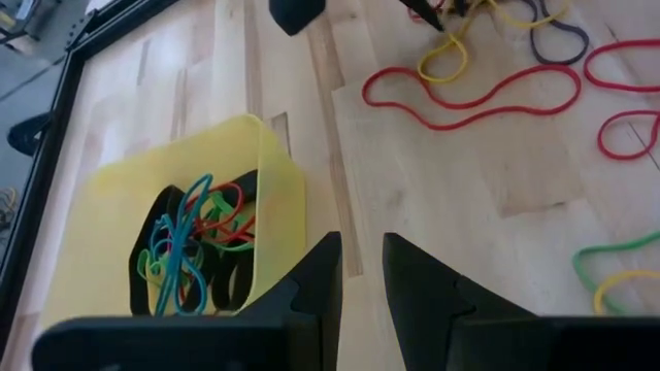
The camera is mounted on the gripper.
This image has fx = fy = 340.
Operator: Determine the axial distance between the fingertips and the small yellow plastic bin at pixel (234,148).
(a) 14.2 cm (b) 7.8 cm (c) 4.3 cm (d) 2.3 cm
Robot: (a) 14.2 cm
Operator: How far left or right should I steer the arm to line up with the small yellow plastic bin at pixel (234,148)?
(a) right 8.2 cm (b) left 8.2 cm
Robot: (b) left 8.2 cm
